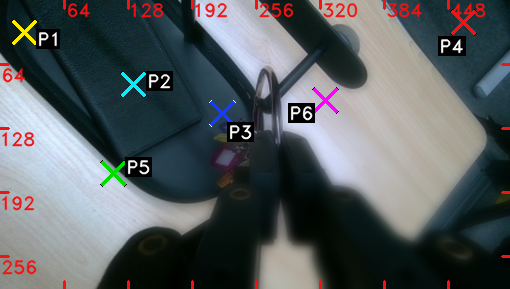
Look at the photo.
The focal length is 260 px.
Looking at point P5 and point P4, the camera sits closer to point P5.
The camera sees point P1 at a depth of 0.252 m.
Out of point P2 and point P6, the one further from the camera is point P6.
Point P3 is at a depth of 0.293 m.
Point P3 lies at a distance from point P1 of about 0.205 m.
